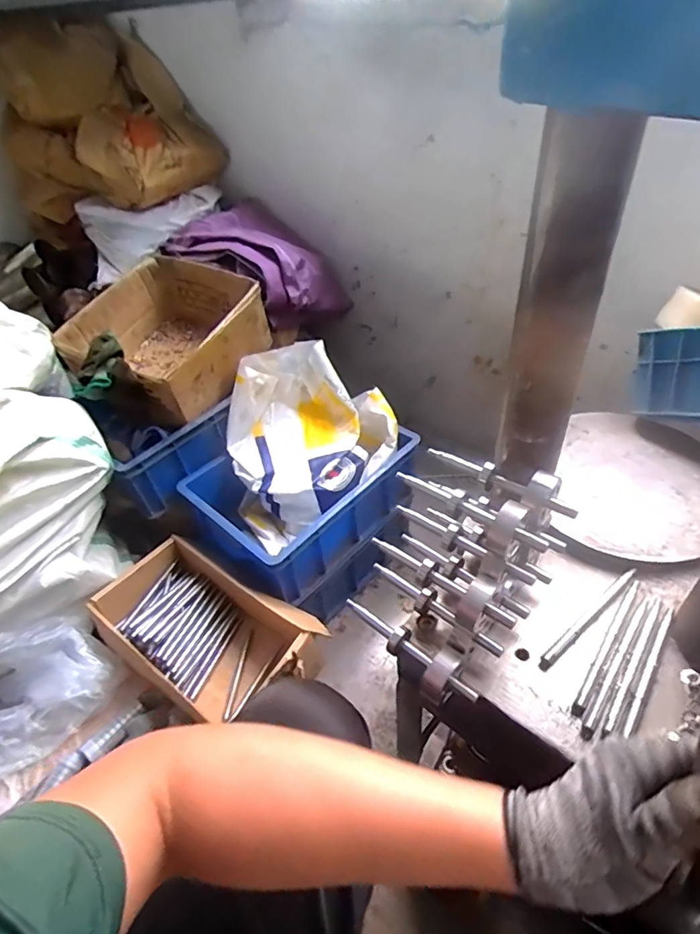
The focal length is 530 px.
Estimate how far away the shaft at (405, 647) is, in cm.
52.4
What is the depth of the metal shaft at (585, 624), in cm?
55.8
